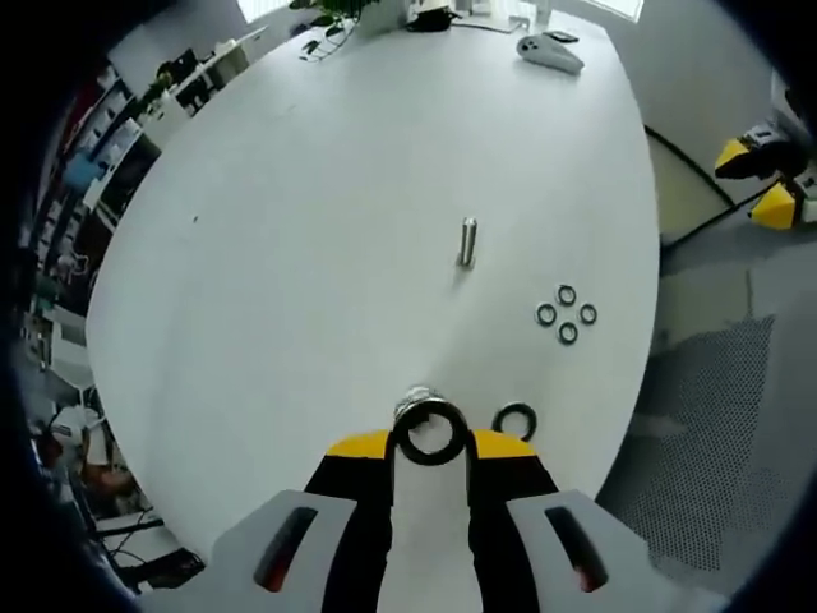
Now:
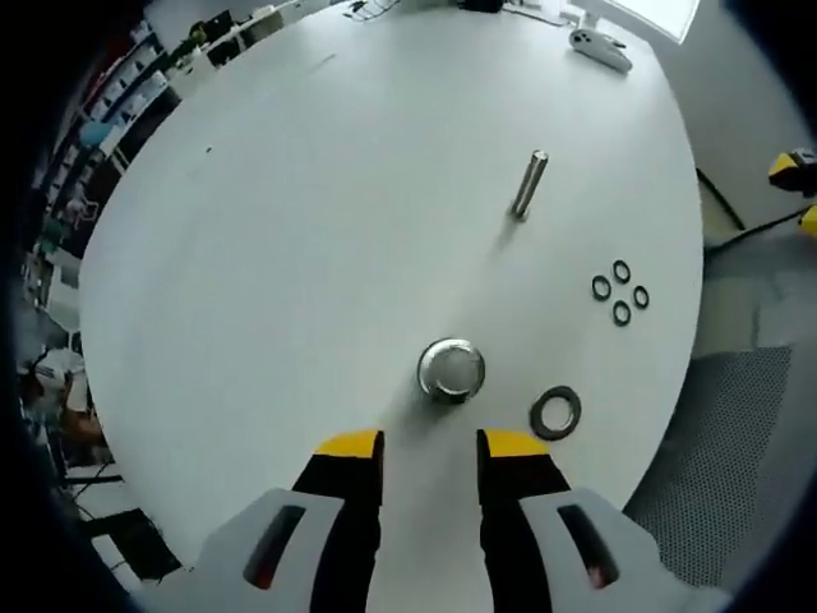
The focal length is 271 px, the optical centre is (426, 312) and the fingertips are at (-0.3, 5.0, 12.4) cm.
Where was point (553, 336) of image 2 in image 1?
[505, 364]
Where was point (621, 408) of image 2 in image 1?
[576, 414]
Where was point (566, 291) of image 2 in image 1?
[513, 323]
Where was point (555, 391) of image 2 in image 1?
[512, 407]
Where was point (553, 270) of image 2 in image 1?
[500, 307]
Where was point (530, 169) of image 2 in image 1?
[464, 233]
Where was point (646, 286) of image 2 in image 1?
[593, 303]
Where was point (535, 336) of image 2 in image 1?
[489, 366]
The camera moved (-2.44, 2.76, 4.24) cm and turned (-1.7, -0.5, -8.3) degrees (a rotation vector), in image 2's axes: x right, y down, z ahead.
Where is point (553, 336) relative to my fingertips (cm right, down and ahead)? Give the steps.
In image 1: (505, 364)
Lens distortion: too large to triangulate
Depth by eye: about 15.8 cm
Right of the camera: about 8.0 cm
Down from the camera: about 1.5 cm
Offset = (right, down, depth) - fingertips = (8.0, 1.5, 15.8) - (-0.3, 5.0, 12.4) = (8.3, -3.5, 3.4) cm
Between the fingers? no
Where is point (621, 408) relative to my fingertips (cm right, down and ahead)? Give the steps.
In image 1: (576, 414)
Lens distortion: too large to triangulate
Depth by eye: about 14.5 cm
Right of the camera: about 13.6 cm
Down from the camera: about 6.7 cm
Offset = (right, down, depth) - fingertips = (13.6, 6.7, 14.5) - (-0.3, 5.0, 12.4) = (13.9, 1.7, 2.1) cm
Between the fingers? no
